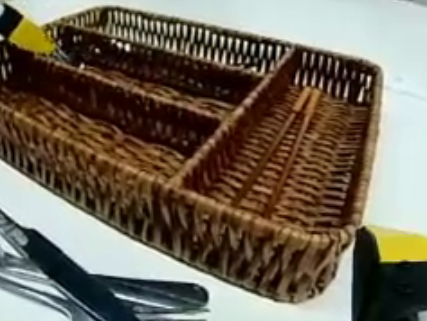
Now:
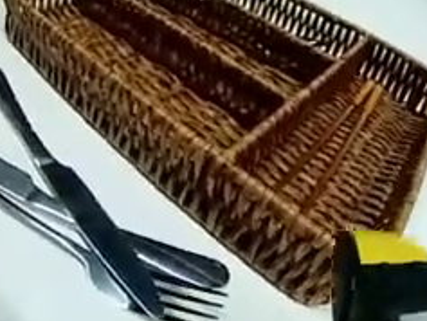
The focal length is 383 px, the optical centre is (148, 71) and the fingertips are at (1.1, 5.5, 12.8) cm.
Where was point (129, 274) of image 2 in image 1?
[110, 313]
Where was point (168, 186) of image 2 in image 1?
[129, 227]
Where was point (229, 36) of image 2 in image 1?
[161, 80]
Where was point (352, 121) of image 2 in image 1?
[296, 128]
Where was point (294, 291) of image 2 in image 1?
[275, 292]
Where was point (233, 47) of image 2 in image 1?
[167, 89]
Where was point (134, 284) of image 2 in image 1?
[117, 320]
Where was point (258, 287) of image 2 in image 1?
[238, 298]
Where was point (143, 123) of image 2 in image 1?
[91, 173]
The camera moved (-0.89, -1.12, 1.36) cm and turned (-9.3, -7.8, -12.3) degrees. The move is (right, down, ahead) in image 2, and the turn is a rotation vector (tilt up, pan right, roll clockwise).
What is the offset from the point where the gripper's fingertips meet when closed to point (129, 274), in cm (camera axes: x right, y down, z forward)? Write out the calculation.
Match in image 1: (110, 313)
Lens distortion: too large to triangulate
Depth by eye ≈ 16.6 cm
Right of the camera ≈ -0.9 cm
Down from the camera ≈ 9.8 cm
From the fingertips = (right, down, depth) - fingertips = (-0.9, 9.8, 16.6) - (1.1, 5.5, 12.8) = (-2.0, 4.3, 3.8) cm
Would closing now pinch that exact spot? no
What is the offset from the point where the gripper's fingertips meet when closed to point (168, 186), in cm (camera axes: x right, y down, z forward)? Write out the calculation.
Match in image 1: (129, 227)
Lens distortion: too large to triangulate
Depth by eye ≈ 21.2 cm
Right of the camera ≈ 1.1 cm
Down from the camera ≈ 6.6 cm
From the fingertips = (right, down, depth) - fingertips = (1.1, 6.6, 21.2) - (1.1, 5.5, 12.8) = (0.0, 1.1, 8.4) cm
Would closing now pinch that exact spot? no
